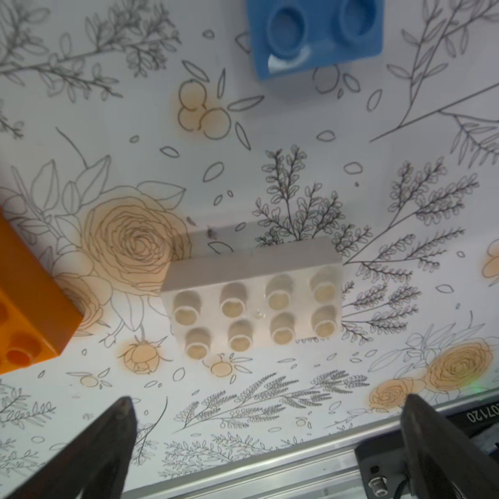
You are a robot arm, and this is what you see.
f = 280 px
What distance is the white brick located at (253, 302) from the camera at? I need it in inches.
3.9in
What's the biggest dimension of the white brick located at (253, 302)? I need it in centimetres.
6.1cm
